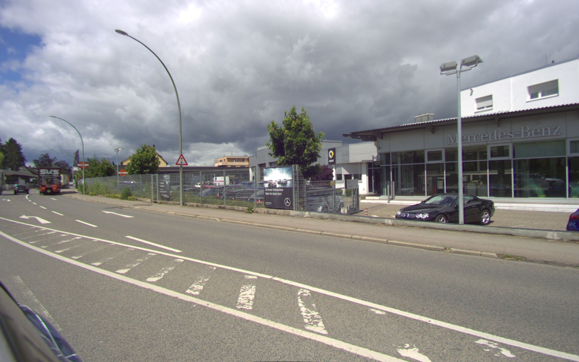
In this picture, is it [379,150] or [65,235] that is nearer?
[65,235]

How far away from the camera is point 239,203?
1564 cm

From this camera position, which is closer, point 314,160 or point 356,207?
point 314,160

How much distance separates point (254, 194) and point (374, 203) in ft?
35.8

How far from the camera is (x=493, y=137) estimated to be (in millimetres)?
18035

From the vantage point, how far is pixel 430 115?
82.5ft

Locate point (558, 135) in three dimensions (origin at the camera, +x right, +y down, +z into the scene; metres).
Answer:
(14.76, -2.33, 16.24)

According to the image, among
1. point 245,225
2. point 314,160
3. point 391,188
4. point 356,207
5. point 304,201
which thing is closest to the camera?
point 245,225

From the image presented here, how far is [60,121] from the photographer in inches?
1578

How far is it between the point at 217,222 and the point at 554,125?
60.4 ft

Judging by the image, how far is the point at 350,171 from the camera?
2960cm

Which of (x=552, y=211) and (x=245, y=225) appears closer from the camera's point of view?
(x=245, y=225)

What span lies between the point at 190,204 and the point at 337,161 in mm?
16655

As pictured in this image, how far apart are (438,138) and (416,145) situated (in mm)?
1483

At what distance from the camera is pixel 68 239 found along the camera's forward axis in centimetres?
822

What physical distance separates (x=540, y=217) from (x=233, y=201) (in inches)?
583

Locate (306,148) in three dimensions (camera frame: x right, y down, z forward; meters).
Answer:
(1.04, -1.51, 14.71)

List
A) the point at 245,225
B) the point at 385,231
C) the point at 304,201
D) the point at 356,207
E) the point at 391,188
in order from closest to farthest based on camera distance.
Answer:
the point at 385,231 → the point at 245,225 → the point at 304,201 → the point at 356,207 → the point at 391,188

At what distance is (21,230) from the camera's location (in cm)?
1019

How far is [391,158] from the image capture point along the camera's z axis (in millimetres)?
22312

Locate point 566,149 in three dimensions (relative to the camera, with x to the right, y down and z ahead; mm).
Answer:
(15368, -1618, 16431)

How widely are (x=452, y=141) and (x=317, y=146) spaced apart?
10193 millimetres

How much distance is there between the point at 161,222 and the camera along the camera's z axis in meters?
12.4
